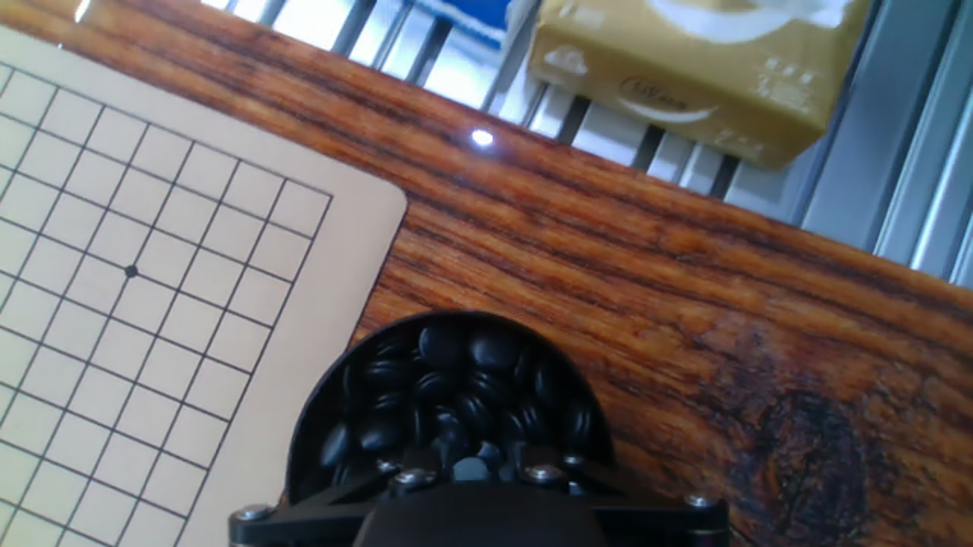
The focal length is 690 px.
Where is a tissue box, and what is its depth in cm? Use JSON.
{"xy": [724, 69], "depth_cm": 28.9}
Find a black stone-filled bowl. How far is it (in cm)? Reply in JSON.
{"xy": [458, 385], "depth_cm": 27.9}
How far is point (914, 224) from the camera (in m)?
0.341
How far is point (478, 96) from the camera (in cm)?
34.3
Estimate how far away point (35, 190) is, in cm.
32.4
